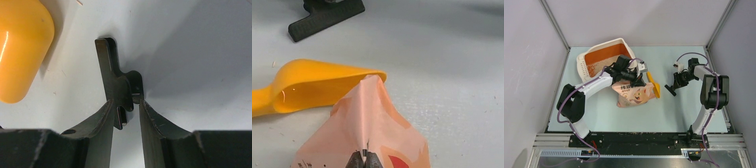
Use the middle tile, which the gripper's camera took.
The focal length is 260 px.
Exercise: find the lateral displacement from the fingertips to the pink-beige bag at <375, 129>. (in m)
0.006 m right
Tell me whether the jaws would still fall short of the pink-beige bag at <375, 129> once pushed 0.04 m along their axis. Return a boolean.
false
